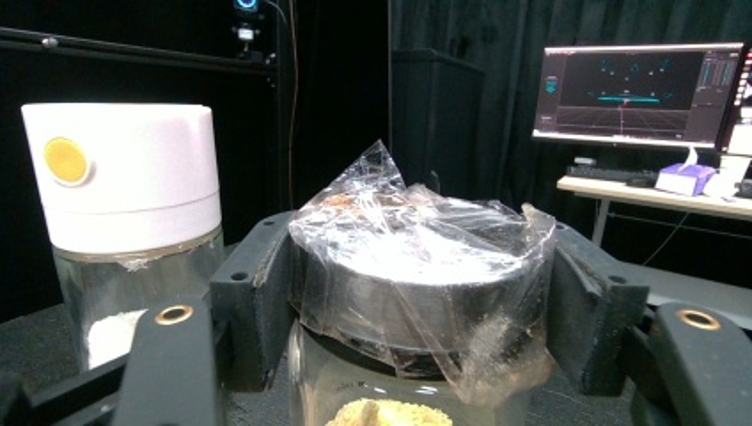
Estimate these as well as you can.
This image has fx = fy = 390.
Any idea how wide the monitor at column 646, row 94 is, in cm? I'd put it at 34.7 cm.
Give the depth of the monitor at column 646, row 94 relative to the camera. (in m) Roughly 1.386 m.
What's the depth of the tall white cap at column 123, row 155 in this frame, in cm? Looks like 12.2 cm.
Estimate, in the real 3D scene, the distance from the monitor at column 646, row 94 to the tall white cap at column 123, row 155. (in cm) About 170.1 cm, straight-line.
